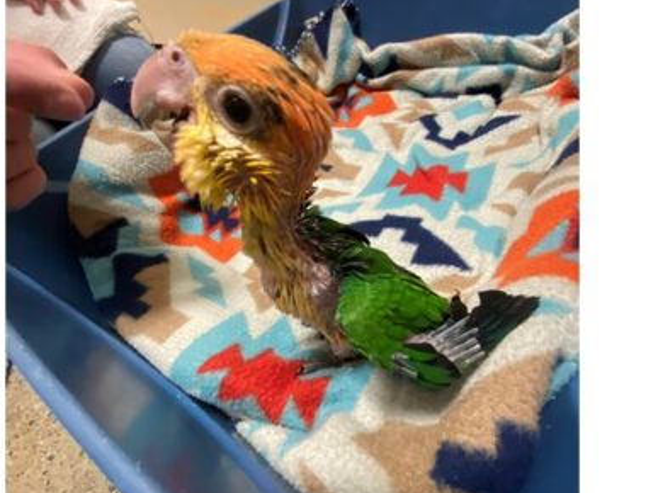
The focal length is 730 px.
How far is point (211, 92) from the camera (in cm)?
18.8
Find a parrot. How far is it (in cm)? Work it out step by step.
Pixel: (283, 232)
Edges: (160, 45), (459, 378)
Apparent size = sqrt((459 - 160)^2 + (378 - 45)^2) = 448 px
True size ≈ 13.0 cm
Distance = focal length * true size / apparent size = 730 * 13.0 / 448 = 21.2 cm
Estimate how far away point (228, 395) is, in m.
0.284
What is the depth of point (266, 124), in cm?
18.9
